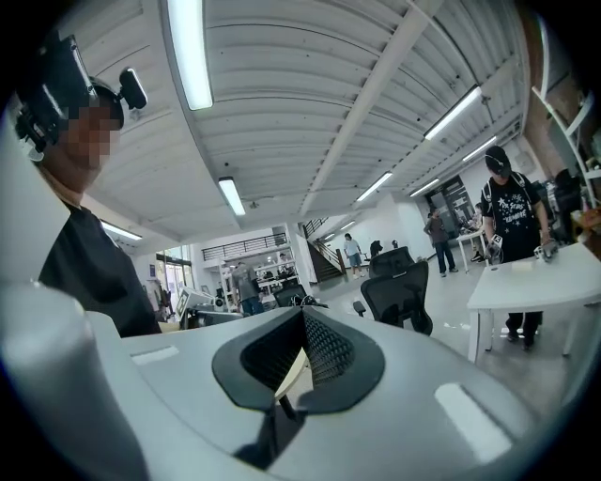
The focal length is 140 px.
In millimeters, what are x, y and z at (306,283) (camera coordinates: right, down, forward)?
(128, 1303, 3854)

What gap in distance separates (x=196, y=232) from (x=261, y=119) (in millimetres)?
3596

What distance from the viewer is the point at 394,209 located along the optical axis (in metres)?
4.225

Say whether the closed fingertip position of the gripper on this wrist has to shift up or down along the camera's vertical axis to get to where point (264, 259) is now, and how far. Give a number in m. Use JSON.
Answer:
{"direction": "down", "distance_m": 0.575}

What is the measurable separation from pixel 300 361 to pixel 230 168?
7.917 feet

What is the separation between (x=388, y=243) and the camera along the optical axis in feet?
14.810

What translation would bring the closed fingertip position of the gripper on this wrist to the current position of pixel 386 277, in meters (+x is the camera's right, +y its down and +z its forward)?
(0.559, 0.214, 0.722)

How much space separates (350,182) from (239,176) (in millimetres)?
2629

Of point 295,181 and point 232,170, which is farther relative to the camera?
point 295,181

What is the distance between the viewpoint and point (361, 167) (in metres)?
2.799

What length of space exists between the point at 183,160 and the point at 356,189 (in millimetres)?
3869

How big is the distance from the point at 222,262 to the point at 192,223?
1258mm

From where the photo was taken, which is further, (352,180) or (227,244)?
(227,244)

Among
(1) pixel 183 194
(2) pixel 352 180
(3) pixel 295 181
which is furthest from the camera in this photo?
(2) pixel 352 180

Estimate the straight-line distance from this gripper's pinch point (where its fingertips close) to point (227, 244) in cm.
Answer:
599.1

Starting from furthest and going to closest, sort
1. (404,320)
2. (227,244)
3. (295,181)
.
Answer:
1. (227,244)
2. (295,181)
3. (404,320)

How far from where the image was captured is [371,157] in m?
2.487

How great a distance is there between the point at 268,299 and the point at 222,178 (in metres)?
2.939

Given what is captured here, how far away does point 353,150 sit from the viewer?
7.311ft

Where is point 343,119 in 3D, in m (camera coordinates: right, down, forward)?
(0.555, -1.579, 1.550)

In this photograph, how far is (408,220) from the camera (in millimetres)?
4180

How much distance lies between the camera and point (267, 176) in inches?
94.00

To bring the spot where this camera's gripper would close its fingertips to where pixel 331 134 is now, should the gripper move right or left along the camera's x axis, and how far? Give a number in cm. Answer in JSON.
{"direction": "right", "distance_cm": 44.5}

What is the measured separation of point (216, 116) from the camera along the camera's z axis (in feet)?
3.585

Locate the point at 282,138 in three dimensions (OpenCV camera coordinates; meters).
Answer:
(-0.269, -1.331, 1.686)

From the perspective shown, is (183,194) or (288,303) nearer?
(288,303)

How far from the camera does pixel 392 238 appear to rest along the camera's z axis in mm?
4400
